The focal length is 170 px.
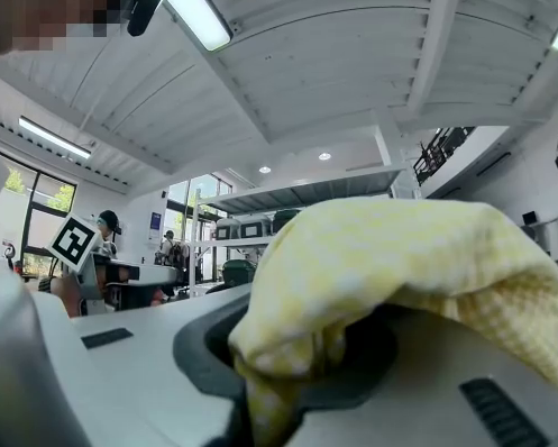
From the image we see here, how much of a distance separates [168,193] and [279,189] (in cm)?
498.9

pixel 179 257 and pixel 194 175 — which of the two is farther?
pixel 179 257

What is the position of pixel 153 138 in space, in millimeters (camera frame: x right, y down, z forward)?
(-1934, -1215, 2069)

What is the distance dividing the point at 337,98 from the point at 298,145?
76.7 cm

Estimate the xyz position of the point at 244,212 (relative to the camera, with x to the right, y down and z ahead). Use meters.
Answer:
(-0.461, -0.137, 2.226)

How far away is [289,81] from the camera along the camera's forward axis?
1.37m

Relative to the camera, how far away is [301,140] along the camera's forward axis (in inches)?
78.28

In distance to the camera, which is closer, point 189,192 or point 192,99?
point 192,99

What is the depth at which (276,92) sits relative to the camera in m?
1.51

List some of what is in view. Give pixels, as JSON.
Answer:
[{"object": "cloth", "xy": [404, 254]}]

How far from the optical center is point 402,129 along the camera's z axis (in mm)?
1638

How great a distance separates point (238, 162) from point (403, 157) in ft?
6.85

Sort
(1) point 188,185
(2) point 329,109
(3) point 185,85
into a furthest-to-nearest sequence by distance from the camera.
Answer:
(1) point 188,185
(2) point 329,109
(3) point 185,85

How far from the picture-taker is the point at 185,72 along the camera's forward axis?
1.16 metres

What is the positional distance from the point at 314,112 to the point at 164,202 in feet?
16.21

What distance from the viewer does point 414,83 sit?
113.1 centimetres

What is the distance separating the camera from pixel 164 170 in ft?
8.91

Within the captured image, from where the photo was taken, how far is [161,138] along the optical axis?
6.868 feet
